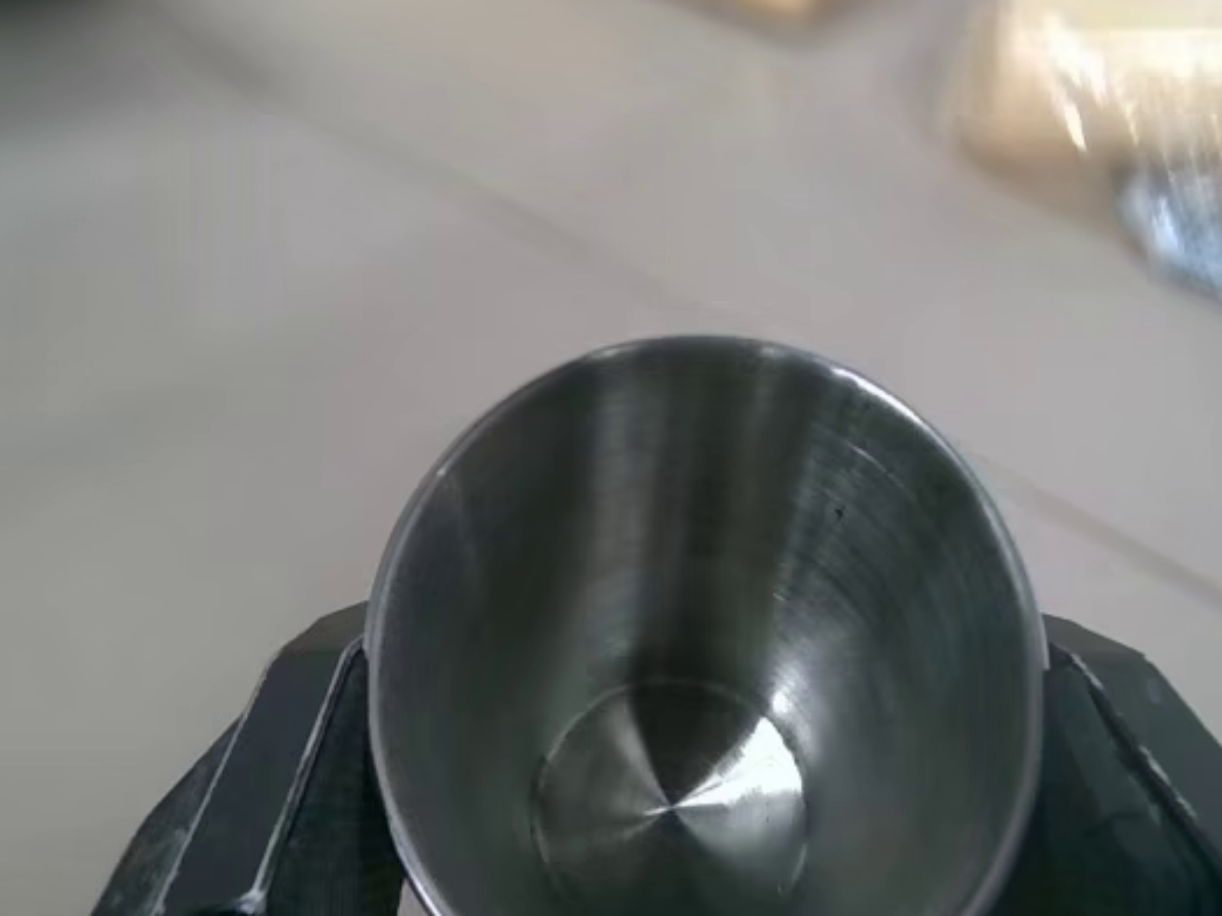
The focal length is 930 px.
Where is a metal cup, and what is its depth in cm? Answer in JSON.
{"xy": [709, 636], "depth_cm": 10.5}
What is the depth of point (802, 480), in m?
0.080
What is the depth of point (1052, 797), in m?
0.068
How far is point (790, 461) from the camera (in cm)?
7.9
